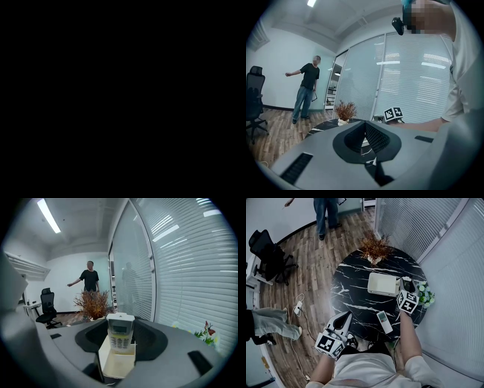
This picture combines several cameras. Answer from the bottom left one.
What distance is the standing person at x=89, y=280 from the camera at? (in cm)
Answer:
Roughly 133.8 cm
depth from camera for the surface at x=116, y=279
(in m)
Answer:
Roughly 1.292 m
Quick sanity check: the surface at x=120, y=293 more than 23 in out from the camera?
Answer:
Yes
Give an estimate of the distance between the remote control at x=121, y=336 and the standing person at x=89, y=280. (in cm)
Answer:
Roughly 153.2 cm
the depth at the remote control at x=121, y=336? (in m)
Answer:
Roughly 0.094 m
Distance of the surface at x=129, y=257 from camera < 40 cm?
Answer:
No
